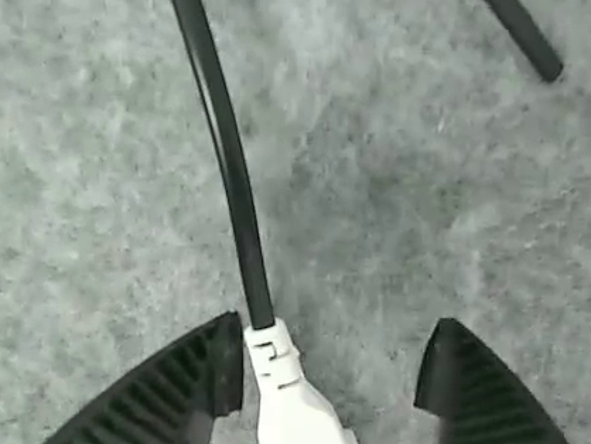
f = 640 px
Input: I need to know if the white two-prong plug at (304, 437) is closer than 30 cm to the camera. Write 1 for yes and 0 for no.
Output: 1
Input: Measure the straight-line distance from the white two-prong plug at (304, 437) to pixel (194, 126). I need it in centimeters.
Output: 7.3
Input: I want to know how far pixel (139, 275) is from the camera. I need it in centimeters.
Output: 15.0
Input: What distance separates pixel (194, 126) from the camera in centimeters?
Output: 14.4
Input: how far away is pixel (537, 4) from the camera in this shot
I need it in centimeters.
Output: 14.2
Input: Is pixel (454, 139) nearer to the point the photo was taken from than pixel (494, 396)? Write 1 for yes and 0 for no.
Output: 0
